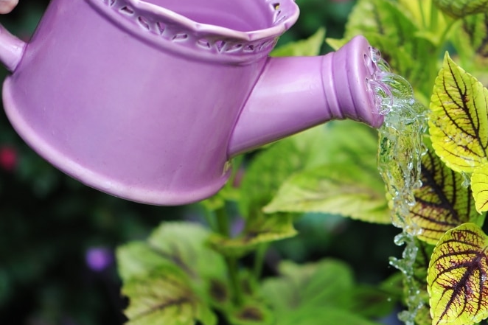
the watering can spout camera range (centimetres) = 84.2
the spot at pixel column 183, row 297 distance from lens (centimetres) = 102.4
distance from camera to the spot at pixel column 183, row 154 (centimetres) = 83.1
